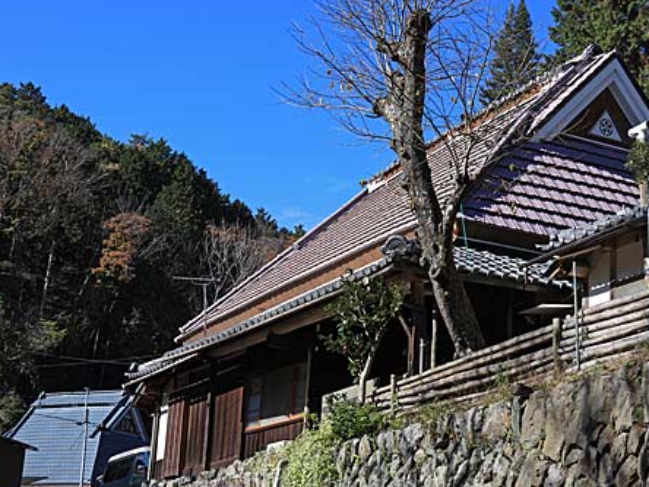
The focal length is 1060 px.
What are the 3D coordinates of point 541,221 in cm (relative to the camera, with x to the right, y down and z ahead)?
(406, -41, 1963)

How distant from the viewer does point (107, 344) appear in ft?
157

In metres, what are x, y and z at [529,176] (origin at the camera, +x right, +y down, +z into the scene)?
(3.99, -1.31, 20.41)

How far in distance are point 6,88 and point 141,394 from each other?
33.5 metres

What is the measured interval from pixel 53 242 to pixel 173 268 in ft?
19.5

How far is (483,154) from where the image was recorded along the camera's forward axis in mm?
20281

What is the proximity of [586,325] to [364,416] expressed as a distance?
15.4 ft

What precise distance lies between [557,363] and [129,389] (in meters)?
17.0

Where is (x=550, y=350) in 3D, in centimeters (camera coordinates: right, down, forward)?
(241, 114, 1119)

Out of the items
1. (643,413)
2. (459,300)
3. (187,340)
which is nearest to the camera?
(643,413)

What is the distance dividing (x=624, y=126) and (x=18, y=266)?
29.3 metres

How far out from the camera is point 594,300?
15855mm

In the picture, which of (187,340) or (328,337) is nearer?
(328,337)

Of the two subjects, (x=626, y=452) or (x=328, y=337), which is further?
(x=328, y=337)

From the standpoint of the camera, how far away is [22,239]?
146 feet

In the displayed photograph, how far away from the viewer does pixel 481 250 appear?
61.7 feet

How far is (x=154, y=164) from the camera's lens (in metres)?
54.1

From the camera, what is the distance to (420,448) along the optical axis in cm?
1267

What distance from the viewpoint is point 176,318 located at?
158ft

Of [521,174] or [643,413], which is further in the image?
[521,174]

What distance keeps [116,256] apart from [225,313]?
69.9 ft

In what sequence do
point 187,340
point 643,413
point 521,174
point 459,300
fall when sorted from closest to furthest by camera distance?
1. point 643,413
2. point 459,300
3. point 521,174
4. point 187,340

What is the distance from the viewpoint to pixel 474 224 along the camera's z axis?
1876 centimetres
